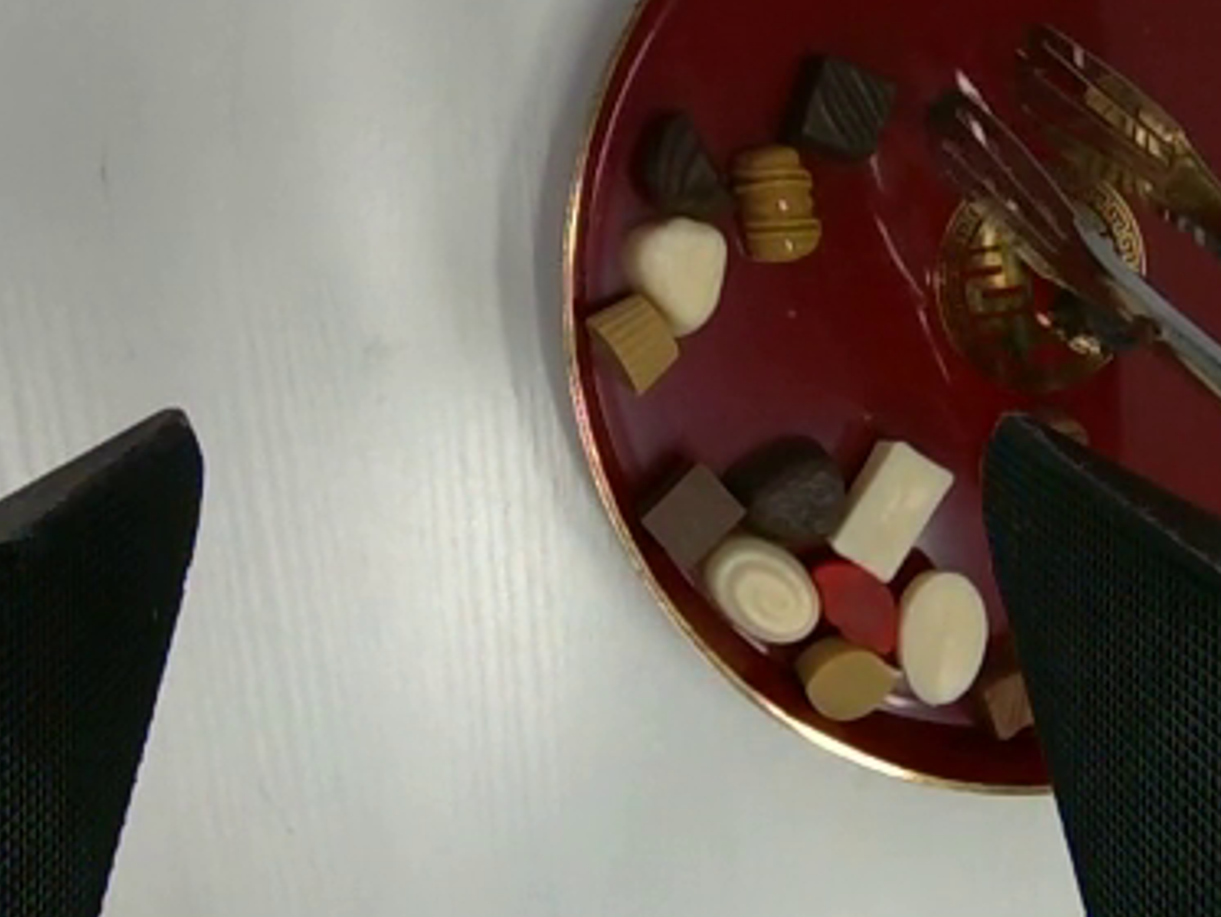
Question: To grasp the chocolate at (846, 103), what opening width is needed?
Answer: 2.6 cm.

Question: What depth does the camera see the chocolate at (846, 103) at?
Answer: 36.0 cm.

